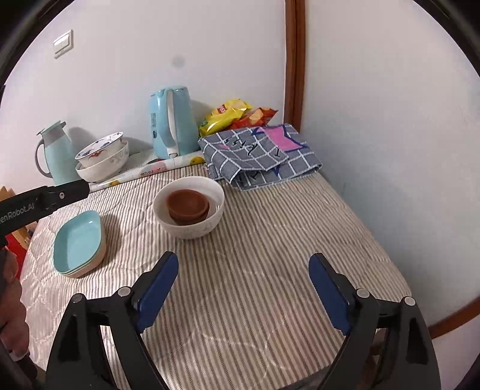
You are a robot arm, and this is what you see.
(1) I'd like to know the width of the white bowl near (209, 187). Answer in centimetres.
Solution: The real width of the white bowl near (209, 187) is roughly 11.7 cm.
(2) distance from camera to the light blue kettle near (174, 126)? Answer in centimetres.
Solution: The light blue kettle near (174, 126) is at a depth of 41.7 cm.
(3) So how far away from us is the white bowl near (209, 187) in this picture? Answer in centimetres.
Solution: In camera coordinates, the white bowl near (209, 187) has a depth of 32.9 cm.
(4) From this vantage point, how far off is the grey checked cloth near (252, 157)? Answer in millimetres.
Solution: From the viewpoint of this photo, the grey checked cloth near (252, 157) is 429 mm away.
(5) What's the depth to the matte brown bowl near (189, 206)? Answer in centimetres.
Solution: The matte brown bowl near (189, 206) lies at roughly 29.7 cm from the camera.
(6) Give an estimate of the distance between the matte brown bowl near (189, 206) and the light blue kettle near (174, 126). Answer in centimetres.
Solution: Going straight from the matte brown bowl near (189, 206) to the light blue kettle near (174, 126) covers 25.0 cm.
